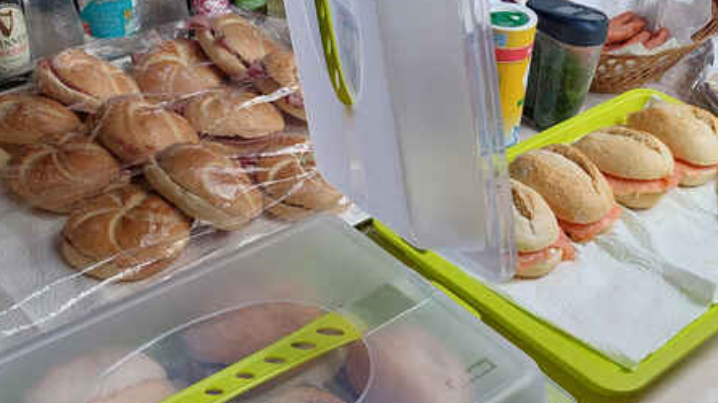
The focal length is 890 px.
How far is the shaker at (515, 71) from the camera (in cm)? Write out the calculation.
Edge pixels: (495, 2), (512, 143)
Actual size ≈ 14.9 cm
Apparent size = √((512 − 495)² + (143 − 2)²) = 142 px
Distance = focal length × actual size / apparent size = 890 × 14.9 / 142 = 93.4 cm
